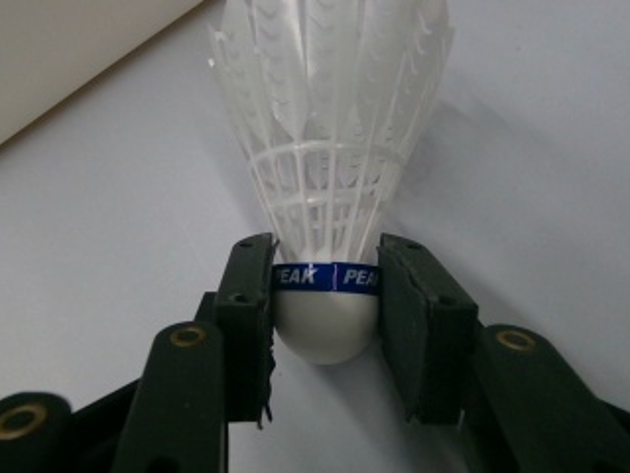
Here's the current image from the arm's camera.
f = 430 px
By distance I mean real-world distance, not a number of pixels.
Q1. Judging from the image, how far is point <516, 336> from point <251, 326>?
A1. Roughly 0.042 metres.

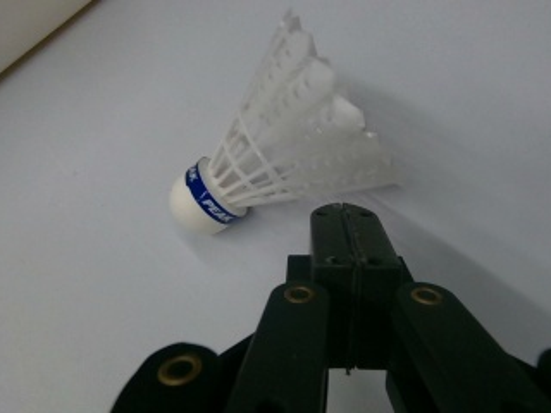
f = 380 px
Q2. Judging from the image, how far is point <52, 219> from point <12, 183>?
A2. Roughly 0.044 metres.

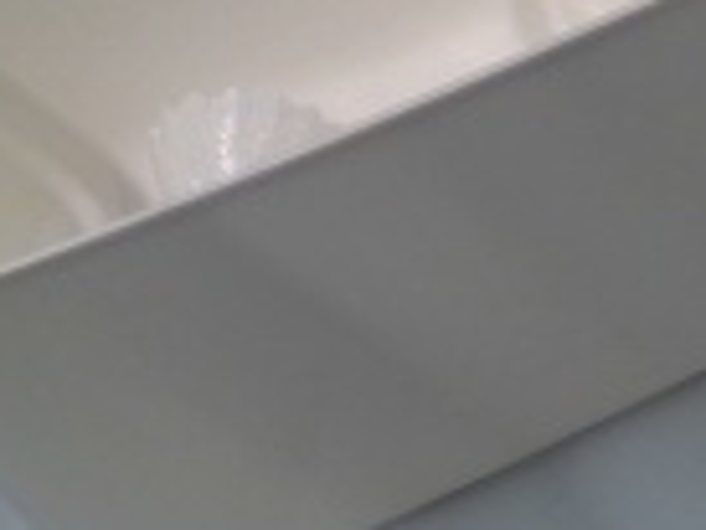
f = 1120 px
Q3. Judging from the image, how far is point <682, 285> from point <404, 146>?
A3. Roughly 0.101 metres.

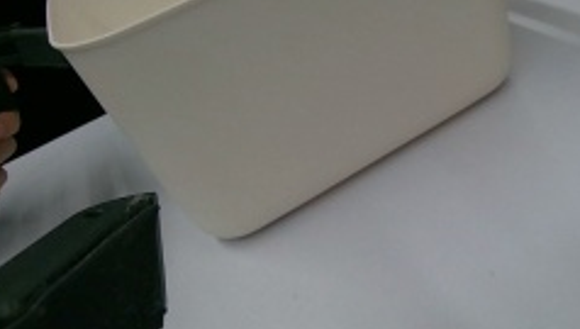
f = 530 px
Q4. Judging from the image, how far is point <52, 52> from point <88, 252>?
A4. Roughly 0.318 metres.

